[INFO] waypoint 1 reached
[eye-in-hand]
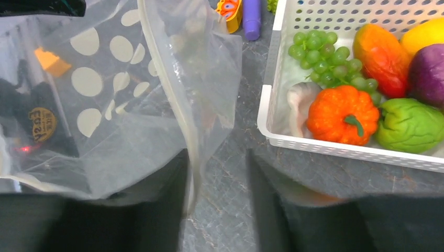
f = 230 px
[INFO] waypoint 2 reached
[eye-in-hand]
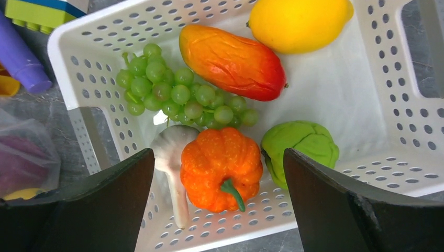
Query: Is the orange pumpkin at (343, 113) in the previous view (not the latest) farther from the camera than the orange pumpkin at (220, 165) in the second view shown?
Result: Yes
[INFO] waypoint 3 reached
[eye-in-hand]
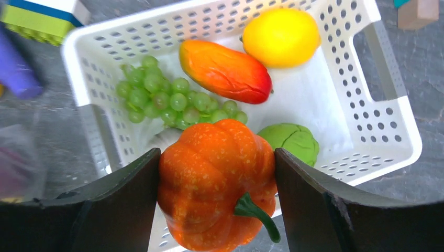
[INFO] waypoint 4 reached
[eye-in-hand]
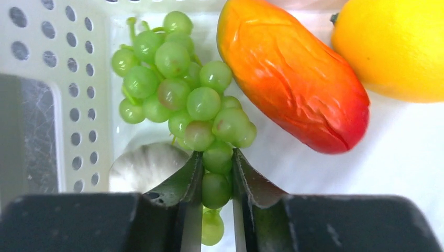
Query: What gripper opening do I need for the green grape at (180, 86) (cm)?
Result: 1.7 centimetres
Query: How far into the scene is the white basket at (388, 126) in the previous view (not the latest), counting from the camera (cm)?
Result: 24.0 centimetres
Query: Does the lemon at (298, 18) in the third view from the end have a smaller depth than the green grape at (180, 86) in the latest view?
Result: No
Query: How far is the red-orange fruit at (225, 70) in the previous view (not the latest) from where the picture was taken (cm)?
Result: 23.9 centimetres
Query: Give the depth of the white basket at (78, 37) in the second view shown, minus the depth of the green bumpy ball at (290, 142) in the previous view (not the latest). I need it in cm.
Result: -3.7 centimetres
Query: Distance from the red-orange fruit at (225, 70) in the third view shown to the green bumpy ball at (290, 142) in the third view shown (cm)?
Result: 9.9 centimetres
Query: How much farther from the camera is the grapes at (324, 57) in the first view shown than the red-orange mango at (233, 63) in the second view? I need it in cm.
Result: 11.1 centimetres
